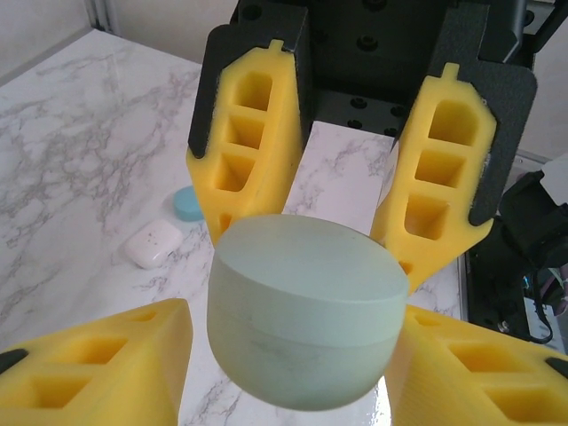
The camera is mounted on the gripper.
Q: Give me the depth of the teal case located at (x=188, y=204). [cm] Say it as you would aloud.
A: forty-two centimetres
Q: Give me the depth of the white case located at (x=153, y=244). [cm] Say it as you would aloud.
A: thirty-eight centimetres
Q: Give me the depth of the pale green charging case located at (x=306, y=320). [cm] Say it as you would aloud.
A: six centimetres
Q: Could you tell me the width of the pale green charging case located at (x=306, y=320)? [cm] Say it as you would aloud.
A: four centimetres
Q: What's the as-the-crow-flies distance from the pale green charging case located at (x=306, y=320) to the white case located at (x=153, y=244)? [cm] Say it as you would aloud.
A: thirty-five centimetres
